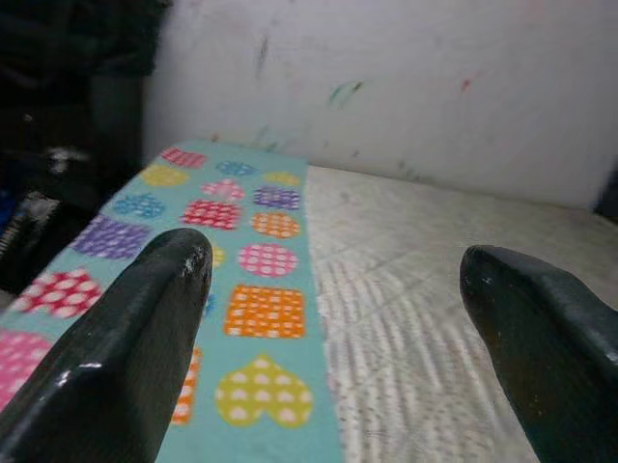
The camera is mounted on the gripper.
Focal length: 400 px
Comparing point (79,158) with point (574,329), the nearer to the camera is point (574,329).
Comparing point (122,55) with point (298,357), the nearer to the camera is point (298,357).
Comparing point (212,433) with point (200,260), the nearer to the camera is point (200,260).
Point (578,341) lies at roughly 2.4 inches from the camera.
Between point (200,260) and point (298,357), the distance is 21.6 inches.
